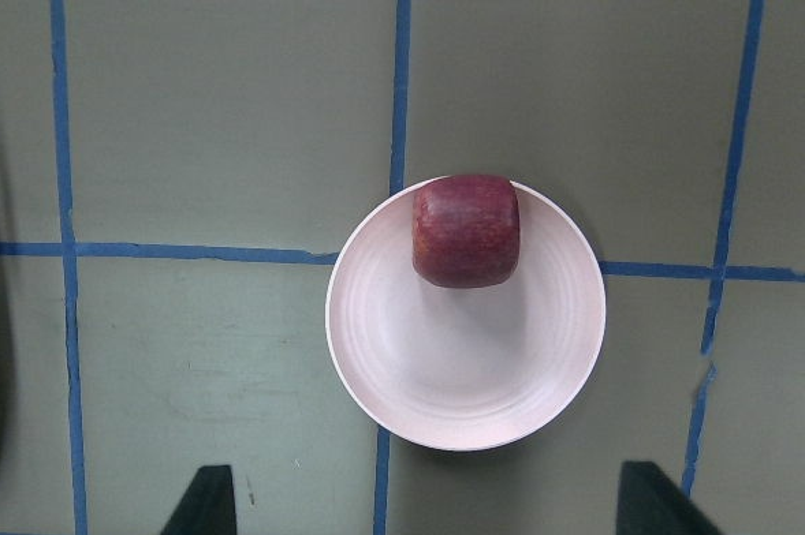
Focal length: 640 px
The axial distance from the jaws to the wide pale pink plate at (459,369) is 313 millimetres.
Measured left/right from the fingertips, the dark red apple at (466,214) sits 36 millimetres to the right.
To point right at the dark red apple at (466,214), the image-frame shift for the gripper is up.
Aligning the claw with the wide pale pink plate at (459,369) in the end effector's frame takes 42 millimetres to the right and 59 millimetres down.
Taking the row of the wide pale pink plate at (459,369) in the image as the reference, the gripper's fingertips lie below it.
